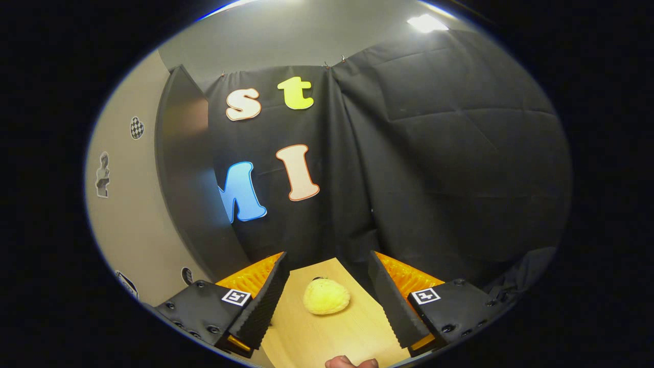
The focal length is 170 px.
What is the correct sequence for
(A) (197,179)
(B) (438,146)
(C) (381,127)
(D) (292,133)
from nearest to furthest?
(A) (197,179) < (B) (438,146) < (C) (381,127) < (D) (292,133)

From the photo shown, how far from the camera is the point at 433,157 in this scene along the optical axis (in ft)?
1.74

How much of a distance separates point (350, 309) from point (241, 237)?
0.61m

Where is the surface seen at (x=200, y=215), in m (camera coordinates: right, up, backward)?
(-0.307, -0.075, -0.299)

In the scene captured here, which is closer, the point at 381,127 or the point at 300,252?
the point at 381,127

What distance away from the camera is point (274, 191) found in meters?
0.76

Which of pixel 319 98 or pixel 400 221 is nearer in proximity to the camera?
pixel 400 221

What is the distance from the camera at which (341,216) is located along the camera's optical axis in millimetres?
843

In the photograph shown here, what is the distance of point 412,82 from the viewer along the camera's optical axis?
50.3cm

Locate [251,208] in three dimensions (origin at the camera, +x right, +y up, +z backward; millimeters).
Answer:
(-357, -107, -699)

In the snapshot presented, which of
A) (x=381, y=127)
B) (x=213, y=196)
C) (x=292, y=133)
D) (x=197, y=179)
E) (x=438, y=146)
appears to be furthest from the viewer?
(x=292, y=133)

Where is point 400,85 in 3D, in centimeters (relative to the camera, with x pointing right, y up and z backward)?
(32.9, 52.9, -55.0)

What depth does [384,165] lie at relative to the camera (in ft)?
2.28

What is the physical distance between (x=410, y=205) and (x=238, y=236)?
0.82 m

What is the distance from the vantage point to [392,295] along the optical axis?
0.08 m

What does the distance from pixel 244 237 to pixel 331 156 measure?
0.64 meters

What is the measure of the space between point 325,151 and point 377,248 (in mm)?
667

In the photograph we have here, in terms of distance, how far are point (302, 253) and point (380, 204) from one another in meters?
0.50

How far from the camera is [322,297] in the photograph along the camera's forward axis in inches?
17.09

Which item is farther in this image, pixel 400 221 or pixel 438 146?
pixel 400 221

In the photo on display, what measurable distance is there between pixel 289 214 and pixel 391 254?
57.7 cm

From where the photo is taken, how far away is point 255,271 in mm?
104

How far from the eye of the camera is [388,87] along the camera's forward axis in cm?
59.5
